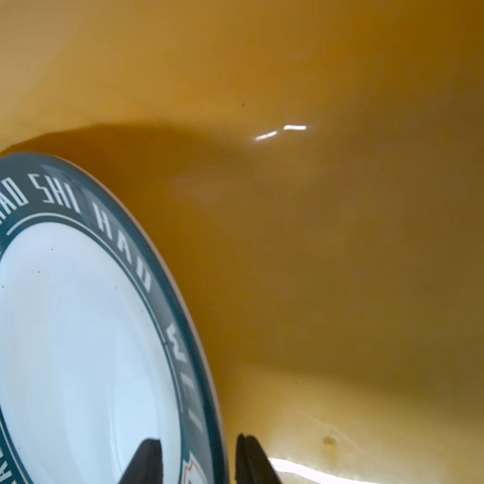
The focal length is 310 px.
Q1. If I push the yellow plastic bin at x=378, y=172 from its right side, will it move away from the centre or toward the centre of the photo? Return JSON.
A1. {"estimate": "toward the centre"}

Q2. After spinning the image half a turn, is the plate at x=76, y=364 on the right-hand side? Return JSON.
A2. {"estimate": "yes"}

